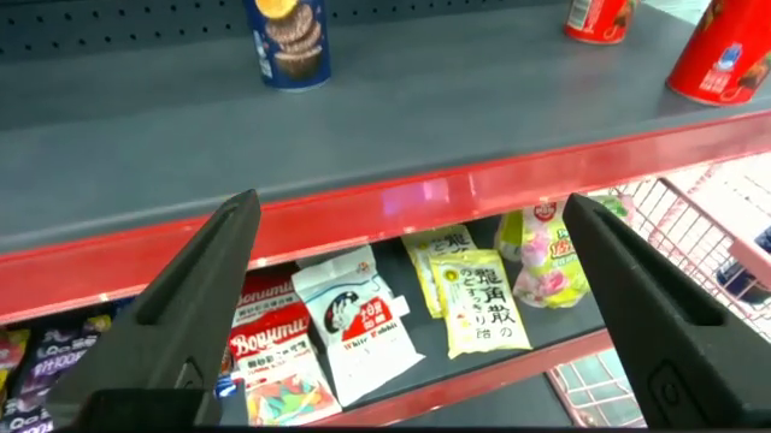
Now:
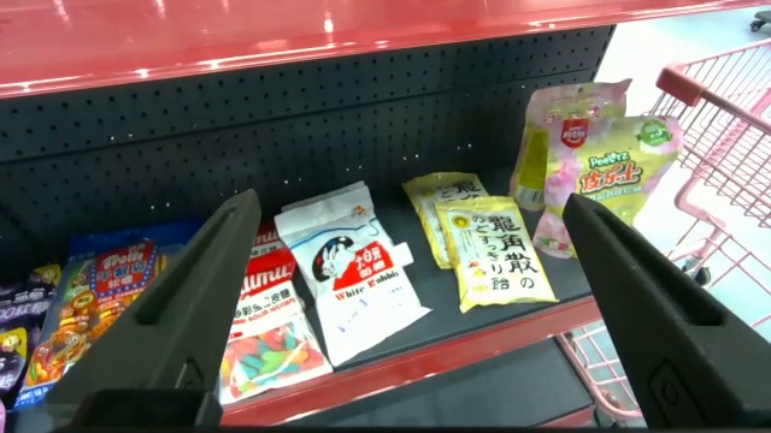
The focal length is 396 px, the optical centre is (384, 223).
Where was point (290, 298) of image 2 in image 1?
[306, 349]
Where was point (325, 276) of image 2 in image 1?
[335, 328]
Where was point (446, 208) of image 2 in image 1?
[438, 262]
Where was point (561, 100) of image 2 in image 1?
hidden
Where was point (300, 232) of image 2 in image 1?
[313, 287]
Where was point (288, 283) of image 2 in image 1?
[304, 335]
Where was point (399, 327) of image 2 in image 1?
[397, 373]
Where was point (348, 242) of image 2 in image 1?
[354, 297]
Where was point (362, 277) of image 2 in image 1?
[365, 328]
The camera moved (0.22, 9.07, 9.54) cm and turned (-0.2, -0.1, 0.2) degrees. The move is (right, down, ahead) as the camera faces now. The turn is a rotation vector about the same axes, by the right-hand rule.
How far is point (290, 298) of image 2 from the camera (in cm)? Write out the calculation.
Match in image 1: (306, 349)
Lens distortion: small
Corrected for the turn = (306, 349) rotated by (0.2, 0.1, -0.2) degrees = (307, 348)
Shift in y = 348 - 298 = 50 px
Pixels from centre = 348 - 223 = 125 px
Depth = (focal length × move down - pixels from centre × move ahead) / shift = (396 × 9.07 - 125 × 9.54) / 50 = (3591.72 - 1192.5) / 50 = 2399.22 / 50 = 48.0 cm
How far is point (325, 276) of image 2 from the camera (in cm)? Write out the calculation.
Match in image 1: (335, 328)
Lens distortion: small
Corrected for the turn = (335, 328) rotated by (0.2, 0.1, -0.2) degrees = (336, 327)
Shift in y = 327 - 276 = 51 px
Pixels from centre = 327 - 223 = 104 px
Depth = (focal length × move down - pixels from centre × move ahead) / shift = (396 × 9.07 - 104 × 9.54) / 51 = (3591.72 - 992.16) / 51 = 2599.56 / 51 = 51.0 cm
